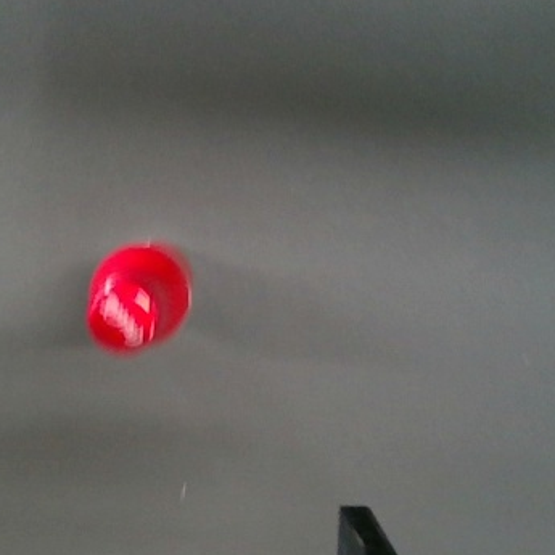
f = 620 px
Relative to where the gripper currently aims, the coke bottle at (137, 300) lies 1.3 centimeters to the left and 4.0 centimeters up.
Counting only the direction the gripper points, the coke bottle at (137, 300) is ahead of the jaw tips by 12.6 centimeters.
